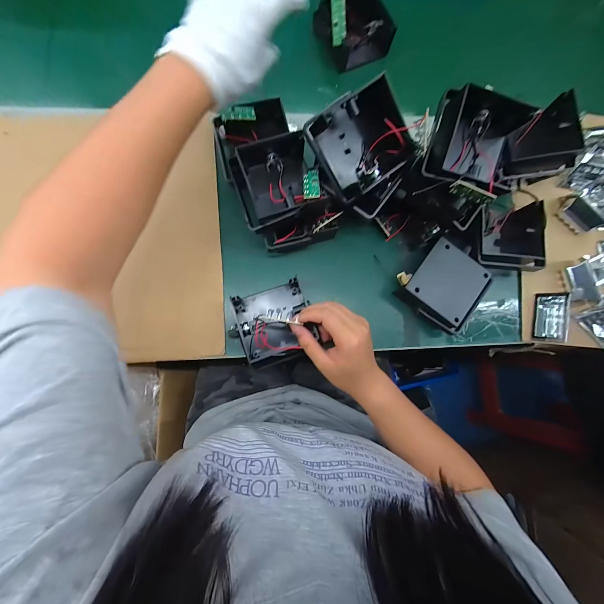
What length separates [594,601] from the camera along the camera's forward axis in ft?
2.05

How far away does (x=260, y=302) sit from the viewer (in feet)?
1.17

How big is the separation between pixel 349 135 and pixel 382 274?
17.4 centimetres

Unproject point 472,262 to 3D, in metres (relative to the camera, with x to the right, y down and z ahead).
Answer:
(0.213, -0.049, 0.342)

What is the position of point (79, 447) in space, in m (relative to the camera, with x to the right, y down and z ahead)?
(-0.142, 0.093, 0.175)

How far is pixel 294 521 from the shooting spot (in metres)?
0.23

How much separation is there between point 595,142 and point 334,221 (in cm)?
40.7

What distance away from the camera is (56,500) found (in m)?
0.15

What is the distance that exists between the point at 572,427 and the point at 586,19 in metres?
0.99

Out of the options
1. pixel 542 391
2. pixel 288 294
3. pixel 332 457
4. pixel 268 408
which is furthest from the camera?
pixel 542 391

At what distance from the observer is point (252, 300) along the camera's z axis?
1.169ft

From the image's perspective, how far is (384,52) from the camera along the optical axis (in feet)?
1.38

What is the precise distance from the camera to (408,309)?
14.36 inches

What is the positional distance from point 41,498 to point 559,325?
532 mm

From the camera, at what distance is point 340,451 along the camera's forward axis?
292 mm

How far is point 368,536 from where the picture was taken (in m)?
0.21

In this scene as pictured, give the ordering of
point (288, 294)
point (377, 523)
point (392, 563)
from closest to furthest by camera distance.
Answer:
1. point (392, 563)
2. point (377, 523)
3. point (288, 294)

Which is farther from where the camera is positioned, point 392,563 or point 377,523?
point 377,523

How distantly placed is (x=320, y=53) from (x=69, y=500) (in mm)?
614

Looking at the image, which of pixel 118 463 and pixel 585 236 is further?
pixel 585 236

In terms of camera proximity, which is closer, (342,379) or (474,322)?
(342,379)

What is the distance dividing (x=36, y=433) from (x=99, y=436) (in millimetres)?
36

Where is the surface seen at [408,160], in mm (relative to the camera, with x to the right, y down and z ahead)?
(115, -153, 299)
